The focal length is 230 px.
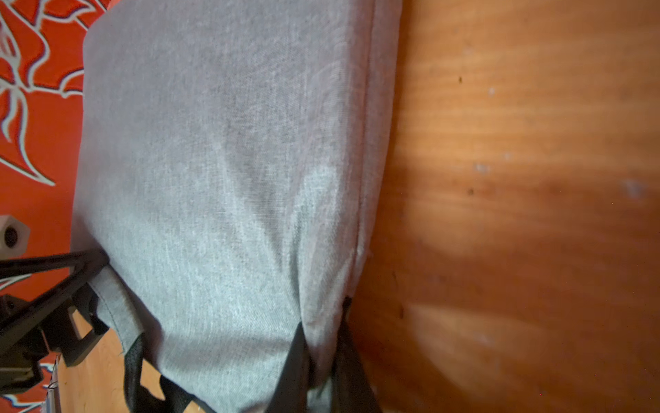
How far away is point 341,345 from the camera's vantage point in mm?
79

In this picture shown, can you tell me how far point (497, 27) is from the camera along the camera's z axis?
91 mm

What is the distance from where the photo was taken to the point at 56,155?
16.01 inches

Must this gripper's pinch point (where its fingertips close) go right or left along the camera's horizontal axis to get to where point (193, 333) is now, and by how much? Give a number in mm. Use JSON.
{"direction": "left", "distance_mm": 73}

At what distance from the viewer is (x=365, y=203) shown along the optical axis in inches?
3.71

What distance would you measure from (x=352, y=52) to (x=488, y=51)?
0.179 ft

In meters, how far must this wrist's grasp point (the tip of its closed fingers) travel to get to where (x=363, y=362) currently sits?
0.02

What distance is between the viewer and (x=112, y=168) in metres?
0.19

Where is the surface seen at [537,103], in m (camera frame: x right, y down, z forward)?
(0.074, -0.033, 0.080)

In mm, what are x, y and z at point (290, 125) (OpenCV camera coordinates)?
(-14, -31, 96)

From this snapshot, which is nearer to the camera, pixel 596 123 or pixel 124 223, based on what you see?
pixel 596 123

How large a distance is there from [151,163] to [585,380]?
21.9 cm

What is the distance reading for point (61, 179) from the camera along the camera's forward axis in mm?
417

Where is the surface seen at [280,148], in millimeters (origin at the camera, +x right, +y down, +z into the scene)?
(-19, -22, 98)

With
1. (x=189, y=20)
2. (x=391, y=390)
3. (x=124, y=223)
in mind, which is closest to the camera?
(x=391, y=390)

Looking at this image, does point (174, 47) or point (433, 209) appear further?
point (174, 47)

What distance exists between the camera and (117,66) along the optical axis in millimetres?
191

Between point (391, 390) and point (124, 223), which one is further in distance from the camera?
point (124, 223)

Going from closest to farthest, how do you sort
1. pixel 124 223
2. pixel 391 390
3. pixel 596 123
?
pixel 596 123 → pixel 391 390 → pixel 124 223

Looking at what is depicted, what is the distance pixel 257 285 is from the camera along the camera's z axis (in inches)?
4.11

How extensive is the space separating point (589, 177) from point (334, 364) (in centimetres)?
9.8

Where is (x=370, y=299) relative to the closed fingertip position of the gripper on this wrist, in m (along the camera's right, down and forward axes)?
(0.020, -0.010, 0.011)

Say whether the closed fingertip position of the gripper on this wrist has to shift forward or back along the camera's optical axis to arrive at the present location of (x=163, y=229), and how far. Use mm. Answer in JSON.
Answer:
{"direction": "forward", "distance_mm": 46}

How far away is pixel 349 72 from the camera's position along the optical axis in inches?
3.47

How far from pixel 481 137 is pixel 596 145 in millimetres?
30

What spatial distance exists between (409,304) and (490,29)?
0.11 metres
